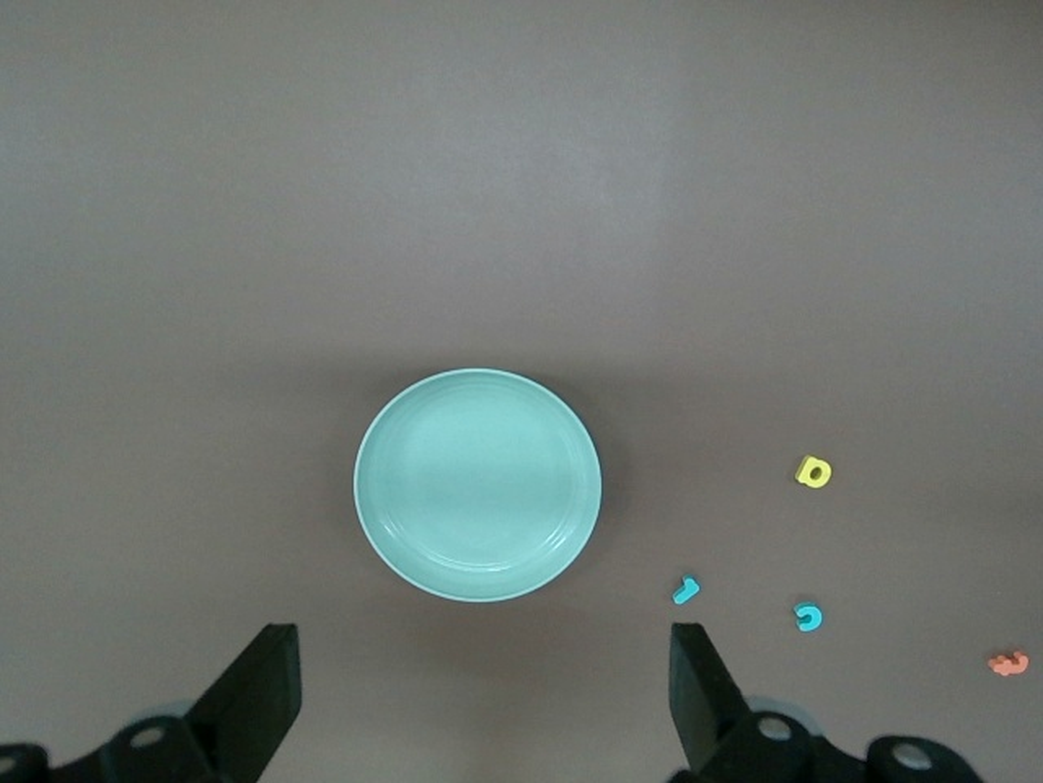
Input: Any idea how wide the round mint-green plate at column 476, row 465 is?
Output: About 19.7 cm, judging by the image.
